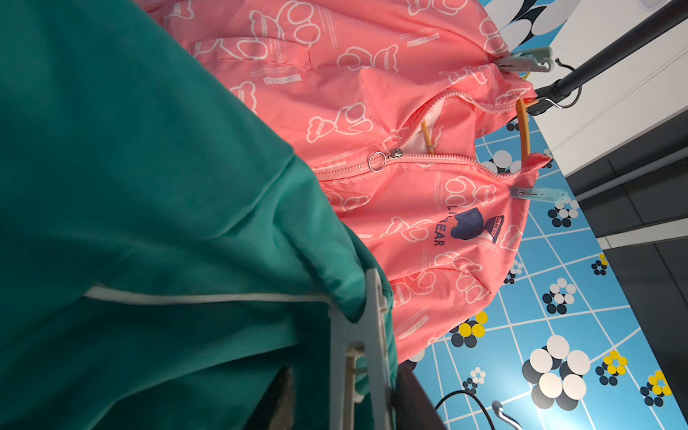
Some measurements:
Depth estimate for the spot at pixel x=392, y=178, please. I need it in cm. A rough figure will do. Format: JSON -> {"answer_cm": 34}
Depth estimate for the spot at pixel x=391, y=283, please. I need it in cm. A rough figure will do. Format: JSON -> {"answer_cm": 36}
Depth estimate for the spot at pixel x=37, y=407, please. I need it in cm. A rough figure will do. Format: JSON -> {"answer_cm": 8}
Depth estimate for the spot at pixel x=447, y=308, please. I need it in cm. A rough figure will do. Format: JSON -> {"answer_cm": 36}
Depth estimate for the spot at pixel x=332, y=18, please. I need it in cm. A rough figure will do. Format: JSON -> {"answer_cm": 28}
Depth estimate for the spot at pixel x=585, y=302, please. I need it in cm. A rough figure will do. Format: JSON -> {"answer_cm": 67}
